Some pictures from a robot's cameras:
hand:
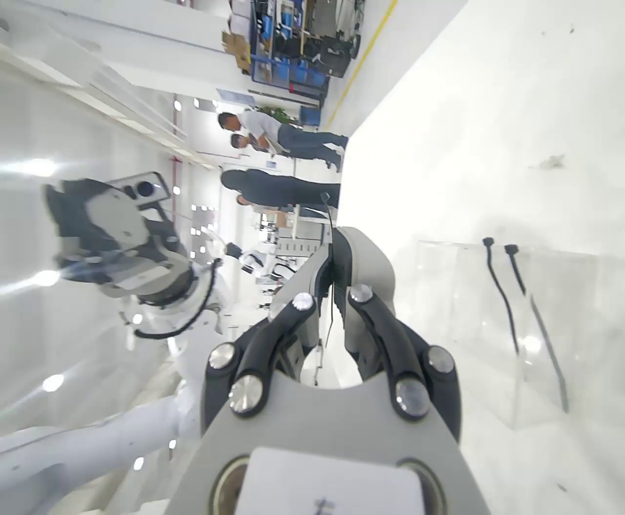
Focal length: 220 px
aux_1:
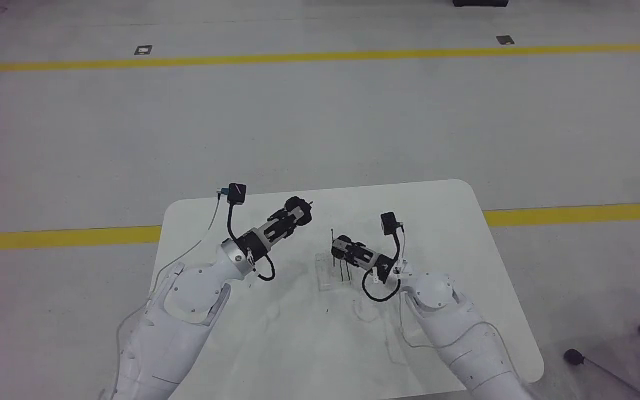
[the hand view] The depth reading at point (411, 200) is 11 in.
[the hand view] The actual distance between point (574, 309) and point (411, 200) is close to 7 in.
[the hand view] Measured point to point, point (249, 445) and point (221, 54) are 208 in apart.
